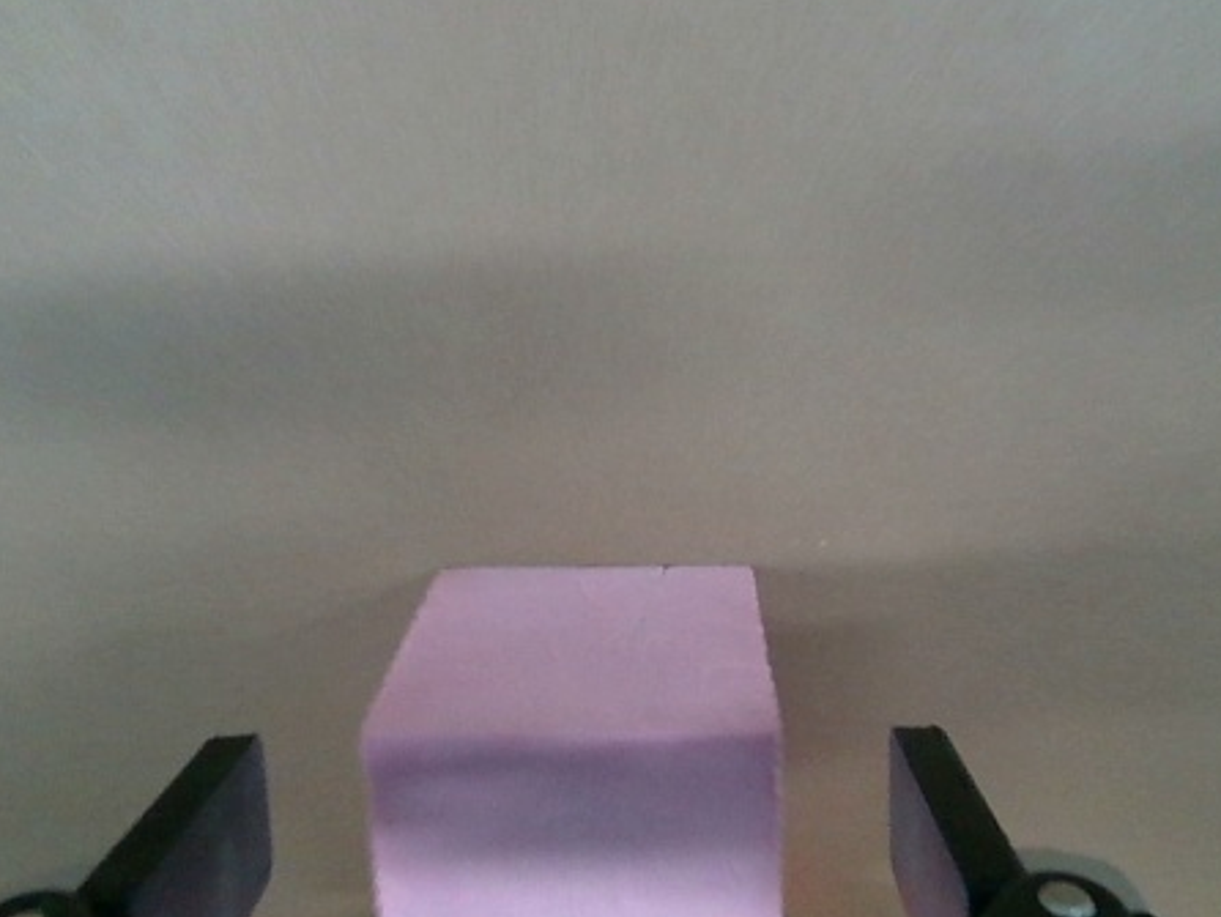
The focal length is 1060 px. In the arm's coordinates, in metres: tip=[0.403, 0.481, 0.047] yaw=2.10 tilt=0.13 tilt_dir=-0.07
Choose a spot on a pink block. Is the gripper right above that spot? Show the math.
Pink block: pixel (570, 740)
Going straight down, the gripper lands at: (582, 745)
Error right in the picture: about 0.000 m
Error up in the picture: about 0.010 m
Picture right, in the arm's axes = (cos(yaw), sin(yaw)) = (cos(2.10), sin(2.10)) = (-0.505, 0.863)
Picture up, in the arm's axes = (-sin(yaw), cos(yaw)) = (-0.863, -0.505)
Move = error right * picture right + error up * picture up = 0.000 * (-0.505, 0.863) + 0.010 * (-0.863, -0.505) = (-0.009, -0.005) m
Target = tip + move = (0.403, 0.481) + (-0.009, -0.005) = (0.394, 0.476) m
Length of the move = sqrt((-0.009)^2 + (-0.005)^2) = 0.010 m
Lined up (within 0.02 m)? 0.010 < 0.02, so yes
